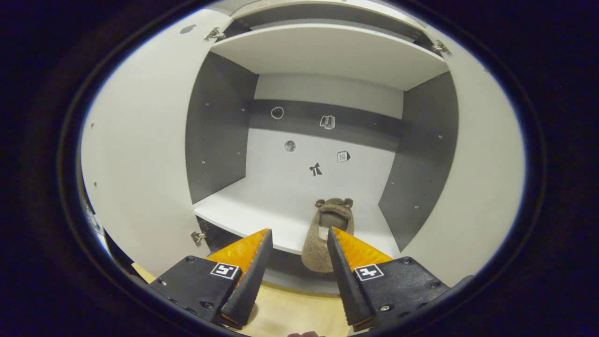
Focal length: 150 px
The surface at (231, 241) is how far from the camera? About 0.424 m
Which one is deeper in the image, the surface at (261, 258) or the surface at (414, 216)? The surface at (414, 216)
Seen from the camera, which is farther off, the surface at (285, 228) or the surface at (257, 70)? The surface at (257, 70)
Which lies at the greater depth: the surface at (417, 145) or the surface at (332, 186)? The surface at (332, 186)
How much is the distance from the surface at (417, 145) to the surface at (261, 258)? About 0.367 m
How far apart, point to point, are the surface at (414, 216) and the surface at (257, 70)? About 0.617 m
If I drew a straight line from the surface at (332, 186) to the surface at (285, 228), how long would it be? About 0.244 m
